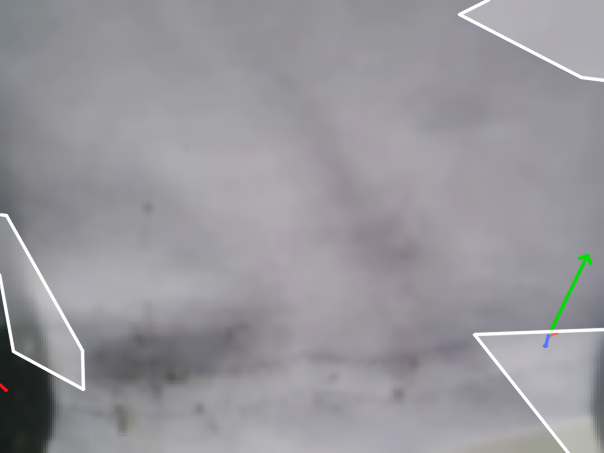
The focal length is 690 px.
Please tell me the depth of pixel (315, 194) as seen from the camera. 113 millimeters
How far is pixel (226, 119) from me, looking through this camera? 109 millimeters
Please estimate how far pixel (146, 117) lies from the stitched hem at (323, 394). 57 millimeters
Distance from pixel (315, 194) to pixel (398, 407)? 43 millimeters
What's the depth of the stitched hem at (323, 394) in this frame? 126 millimeters
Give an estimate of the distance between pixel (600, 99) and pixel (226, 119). 58 millimeters
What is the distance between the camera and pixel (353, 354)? 123 millimeters
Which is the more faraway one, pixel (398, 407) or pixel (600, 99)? pixel (398, 407)
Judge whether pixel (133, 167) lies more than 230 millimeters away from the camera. no
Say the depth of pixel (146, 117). 109 millimeters
